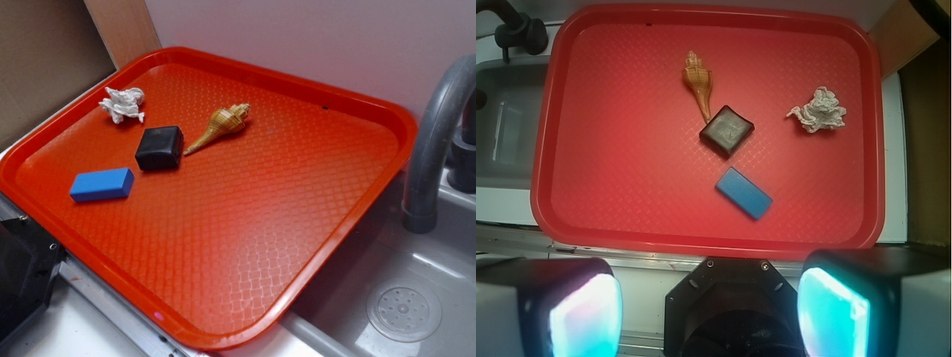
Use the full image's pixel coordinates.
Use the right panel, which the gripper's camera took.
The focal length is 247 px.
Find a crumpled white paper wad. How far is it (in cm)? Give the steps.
Pixel: (819, 111)
Edge pixels: (804, 128), (838, 100)
Span in the image = √((838 − 804)² + (128 − 100)²) = 44 px
Physical span ≈ 5.2 cm
Depth = focal length × physical span / span in the image = 247 × 5.2 / 44 = 29.2 cm
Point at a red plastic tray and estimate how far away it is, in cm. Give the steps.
Pixel: (624, 193)
Edge pixels: (540, 120), (882, 142)
Span in the image = √((882 − 540)² + (142 − 120)²) = 343 px
Physical span ≈ 41.7 cm
Depth = focal length × physical span / span in the image = 247 × 41.7 / 343 = 30.0 cm
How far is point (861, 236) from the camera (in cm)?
28.1
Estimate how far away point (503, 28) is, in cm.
28.4
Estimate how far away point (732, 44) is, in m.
0.311
